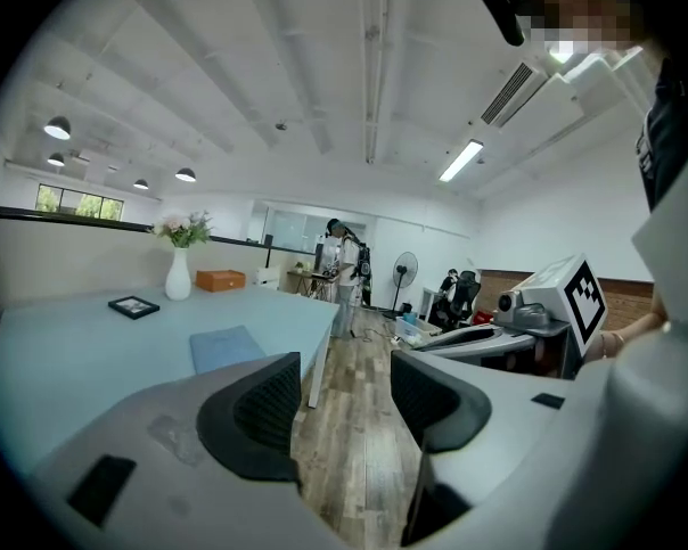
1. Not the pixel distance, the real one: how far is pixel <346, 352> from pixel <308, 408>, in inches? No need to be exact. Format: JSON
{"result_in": 36}
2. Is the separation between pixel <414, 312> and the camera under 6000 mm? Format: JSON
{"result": true}
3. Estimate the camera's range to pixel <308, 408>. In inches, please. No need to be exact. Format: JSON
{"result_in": 40}
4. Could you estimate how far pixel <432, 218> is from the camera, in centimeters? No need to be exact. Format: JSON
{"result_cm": 358}
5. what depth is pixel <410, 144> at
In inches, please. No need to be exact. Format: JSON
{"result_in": 105}
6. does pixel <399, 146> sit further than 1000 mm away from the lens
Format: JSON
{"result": true}
